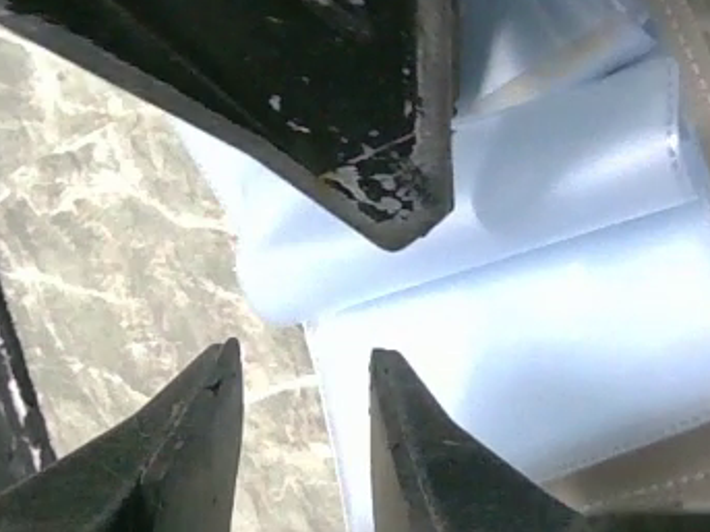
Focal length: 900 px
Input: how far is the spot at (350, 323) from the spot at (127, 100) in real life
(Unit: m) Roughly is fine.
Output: ~0.09 metres.
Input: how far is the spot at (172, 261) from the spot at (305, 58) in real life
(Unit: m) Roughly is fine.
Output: ~0.13 metres.
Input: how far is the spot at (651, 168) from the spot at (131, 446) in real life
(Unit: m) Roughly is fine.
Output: ~0.09 metres.
